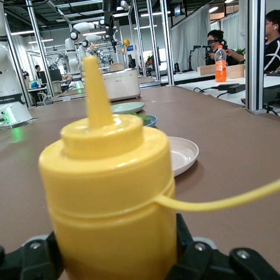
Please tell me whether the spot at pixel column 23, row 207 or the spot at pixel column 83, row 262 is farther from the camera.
the spot at pixel column 23, row 207
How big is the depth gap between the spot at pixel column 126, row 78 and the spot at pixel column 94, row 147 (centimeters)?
around 131.3 cm
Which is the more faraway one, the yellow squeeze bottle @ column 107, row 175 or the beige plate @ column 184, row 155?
the beige plate
